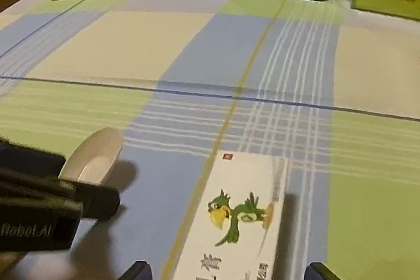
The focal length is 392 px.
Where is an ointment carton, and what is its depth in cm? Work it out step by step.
Pixel: (228, 275)
Edges: (179, 258), (272, 274)
Size in the image = sqrt((272 - 179)^2 + (274 - 258)^2) = 94 px
Actual size: about 3.9 cm
Distance = focal length * actual size / size in the image = 392 * 3.9 / 94 = 16.3 cm
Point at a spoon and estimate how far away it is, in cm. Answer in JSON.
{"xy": [95, 158], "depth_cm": 22.8}
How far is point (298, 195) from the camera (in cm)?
22.6
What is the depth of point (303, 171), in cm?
24.2
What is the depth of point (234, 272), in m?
0.154
